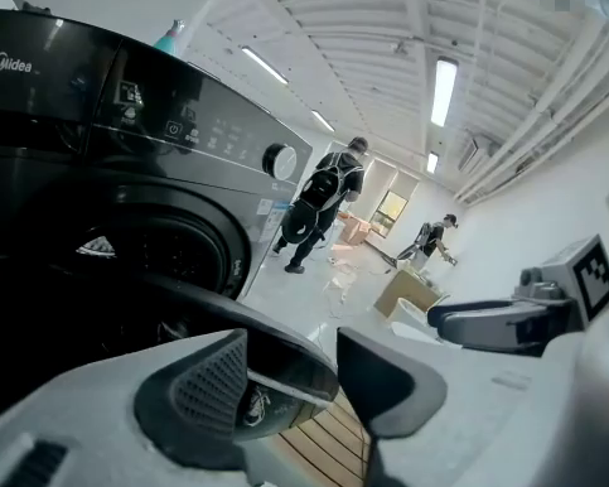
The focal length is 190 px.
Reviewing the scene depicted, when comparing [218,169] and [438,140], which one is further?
[438,140]

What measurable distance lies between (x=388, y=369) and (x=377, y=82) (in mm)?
3657

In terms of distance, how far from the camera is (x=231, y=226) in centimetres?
34.0

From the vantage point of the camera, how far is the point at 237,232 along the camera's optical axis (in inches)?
14.25

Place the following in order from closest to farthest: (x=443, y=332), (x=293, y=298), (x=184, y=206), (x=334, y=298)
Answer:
(x=443, y=332)
(x=184, y=206)
(x=293, y=298)
(x=334, y=298)

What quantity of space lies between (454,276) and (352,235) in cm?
245.3

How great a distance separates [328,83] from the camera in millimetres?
3116

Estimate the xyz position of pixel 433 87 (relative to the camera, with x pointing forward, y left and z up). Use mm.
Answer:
(1612, -1548, 1807)

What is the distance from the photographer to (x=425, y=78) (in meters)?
1.546

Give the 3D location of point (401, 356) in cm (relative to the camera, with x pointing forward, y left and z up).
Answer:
(7.5, -4.5, -5.2)

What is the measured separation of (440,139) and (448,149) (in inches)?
13.08

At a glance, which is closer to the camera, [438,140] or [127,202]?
[127,202]

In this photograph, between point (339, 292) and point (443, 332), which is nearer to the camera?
point (443, 332)

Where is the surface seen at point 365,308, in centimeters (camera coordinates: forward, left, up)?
(231.4, -77.1, -82.5)

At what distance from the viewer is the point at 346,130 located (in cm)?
508.4

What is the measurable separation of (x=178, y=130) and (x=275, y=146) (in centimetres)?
17.0

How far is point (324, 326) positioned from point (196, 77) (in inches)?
72.10

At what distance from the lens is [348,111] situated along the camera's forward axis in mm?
3969

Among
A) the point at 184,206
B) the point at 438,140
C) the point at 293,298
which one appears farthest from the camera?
the point at 438,140

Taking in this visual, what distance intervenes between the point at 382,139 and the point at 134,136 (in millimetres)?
5505

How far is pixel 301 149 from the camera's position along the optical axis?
37.0 centimetres

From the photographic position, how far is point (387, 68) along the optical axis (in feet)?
6.337

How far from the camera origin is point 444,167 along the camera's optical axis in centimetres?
378.1
